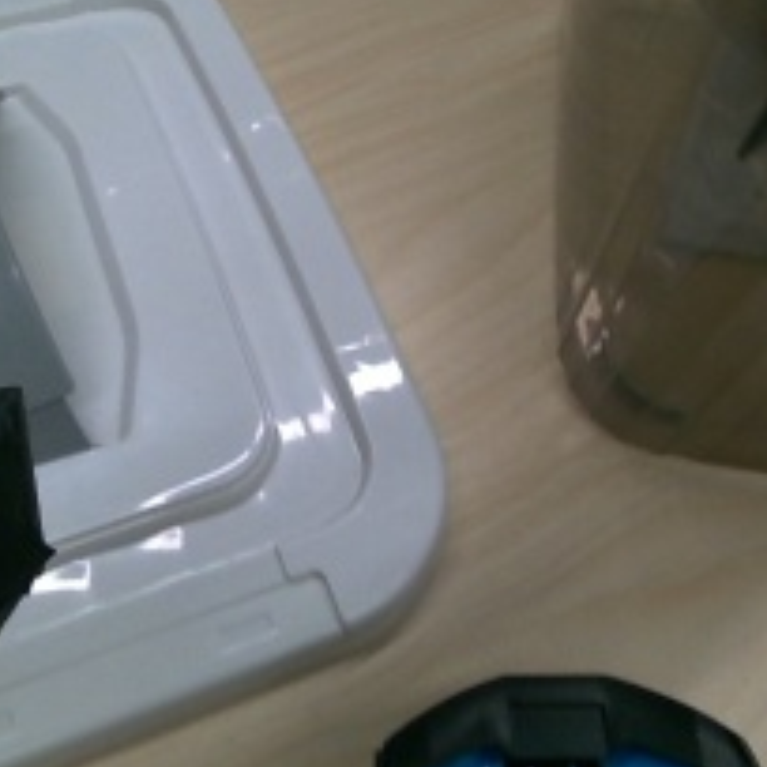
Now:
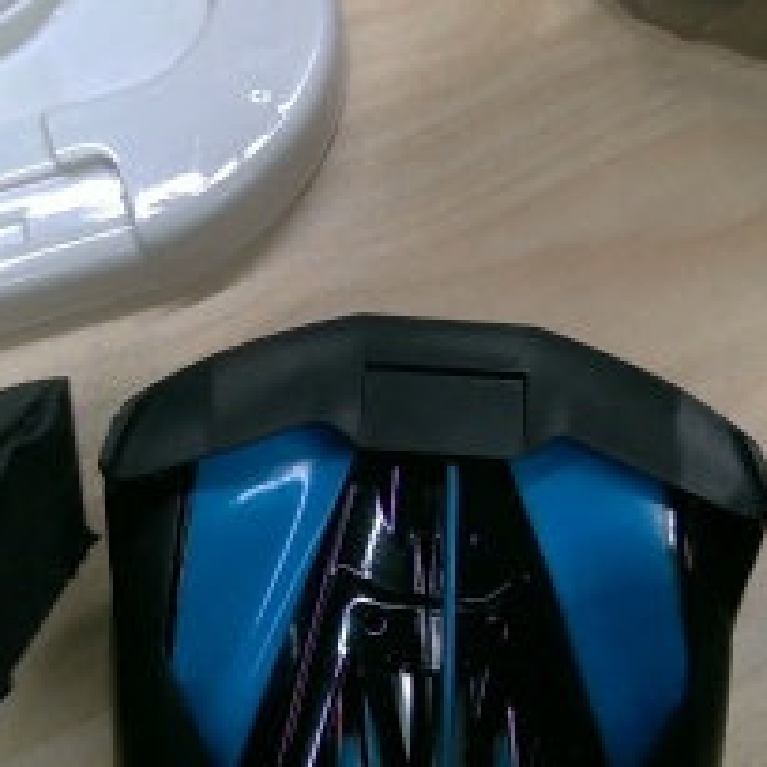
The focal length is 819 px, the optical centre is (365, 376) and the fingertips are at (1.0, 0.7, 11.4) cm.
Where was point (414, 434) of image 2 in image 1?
[542, 747]
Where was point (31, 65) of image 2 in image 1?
[258, 511]
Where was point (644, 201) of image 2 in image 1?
[647, 561]
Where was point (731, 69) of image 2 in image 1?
[688, 466]
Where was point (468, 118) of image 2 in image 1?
[527, 516]
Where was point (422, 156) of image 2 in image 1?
[501, 544]
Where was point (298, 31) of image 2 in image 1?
[425, 480]
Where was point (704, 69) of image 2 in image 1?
[671, 467]
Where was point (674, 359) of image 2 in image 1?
[684, 670]
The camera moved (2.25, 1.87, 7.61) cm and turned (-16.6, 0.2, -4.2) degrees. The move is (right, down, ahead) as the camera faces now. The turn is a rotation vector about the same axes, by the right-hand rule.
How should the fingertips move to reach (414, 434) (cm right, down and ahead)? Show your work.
In image 1: (542, 747)
Lens distortion: small
Corrected for the turn = (542, 747) rotated by (16.6, -0.2, 4.2) degrees = (507, 498)
Disparity in x = 507 - 414 = 93 px
Pixels from centre = 507 - 365 = 142 px
Depth = (focal length * move right - pixels from centre * move ahead) / disparity = (819 * 2.25 - 142 * 7.61) / 93 = (1842.75 - 1080.62) / 93 = 762.13 / 93 = 8.2 cm
Right of the camera = (x - centre x) * depth / focal length = (414 - 365) * 8.2 / 819 = 0.5 cm
Down from the camera = (y - centre y) * depth / focal length = (434 - 376) * 8.2 / 819 = 0.6 cm
Offset = (right, down, depth) - fingertips = (0.5, 0.6, 8.2) - (1.0, 0.7, 11.4) = (-0.5, -0.1, -3.2) cm
Between the fingers? maybe
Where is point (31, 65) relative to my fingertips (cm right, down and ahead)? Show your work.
In image 1: (258, 511)
Lens distortion: small
Corrected for the turn = (258, 511) rotated by (16.6, -0.2, 4.2) degrees = (255, 264)
Disparity in x = 255 - 31 = 224 px
Pixels from centre = 255 - 365 = -110 px
Depth = (focal length * move right - pixels from centre * move ahead) / disparity = (819 * 2.25 - (-110) * 7.61) / 224 = (1842.75 - (-837.1)) / 224 = 2679.85 / 224 = 12.0 cm
Right of the camera = (x - centre x) * depth / focal length = (31 - 365) * 12.0 / 819 = -4.9 cm
Down from the camera = (y - centre y) * depth / focal length = (65 - 376) * 12.0 / 819 = -4.6 cm
Offset = (right, down, depth) - fingertips = (-4.9, -4.6, 12.0) - (1.0, 0.7, 11.4) = (-5.9, -5.3, 0.6) cm
Between the fingers? no
